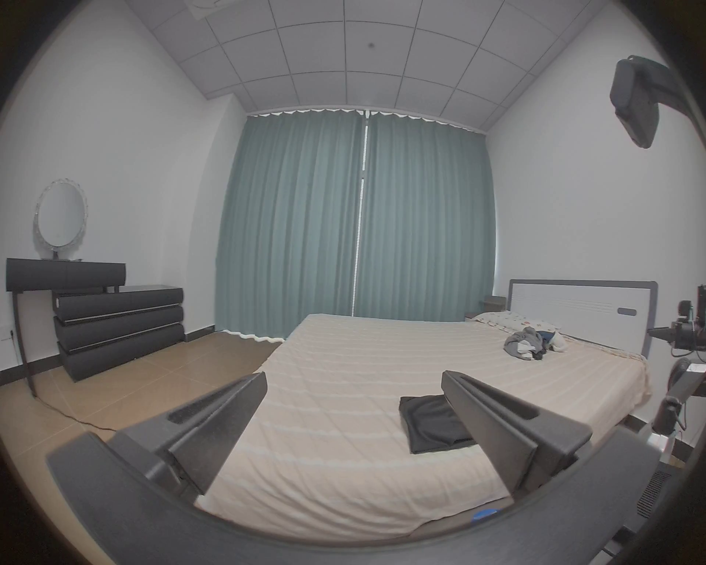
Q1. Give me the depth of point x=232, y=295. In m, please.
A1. 1.98

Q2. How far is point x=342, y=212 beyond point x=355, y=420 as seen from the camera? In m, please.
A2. 1.58

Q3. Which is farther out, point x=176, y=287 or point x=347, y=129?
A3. point x=347, y=129

